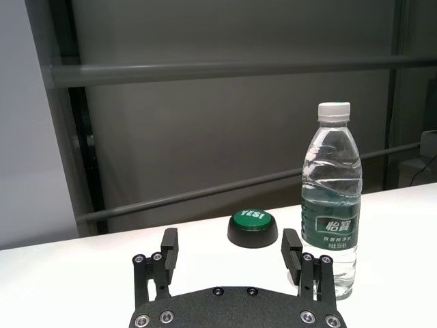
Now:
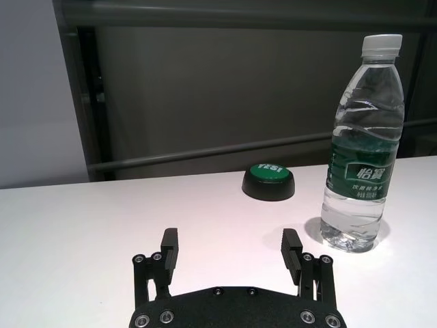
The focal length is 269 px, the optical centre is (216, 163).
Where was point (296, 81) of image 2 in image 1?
[279, 118]
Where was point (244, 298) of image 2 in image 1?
on the gripper
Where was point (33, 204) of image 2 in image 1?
[22, 267]
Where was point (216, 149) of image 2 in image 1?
[205, 190]
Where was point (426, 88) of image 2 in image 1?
[402, 116]
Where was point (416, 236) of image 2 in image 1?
[393, 277]
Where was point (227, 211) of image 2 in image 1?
[212, 262]
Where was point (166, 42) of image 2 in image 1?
[152, 92]
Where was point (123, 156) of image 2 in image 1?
[115, 203]
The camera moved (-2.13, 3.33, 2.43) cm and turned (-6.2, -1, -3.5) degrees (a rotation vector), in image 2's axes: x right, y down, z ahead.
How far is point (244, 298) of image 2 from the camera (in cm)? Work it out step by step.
In image 1: it moves with the camera, so can't triangulate
Depth ≈ 10.2 cm
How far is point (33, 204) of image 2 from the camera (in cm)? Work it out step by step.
In image 1: (22, 267)
Lens distortion: small
With the camera's turn undone = (22, 267) rotated by (6.2, 1, 3.5) degrees = (30, 223)
Shift in y = 223 - 204 = 19 px
Pixels from centre = 223 - 163 = 60 px
Depth = (focal length × move down - pixels from centre × move ahead) / shift = (269 × 3.33 - 60 × 2.43) / 19 = (895.77 - 145.8) / 19 = 749.97 / 19 = 39.5 cm
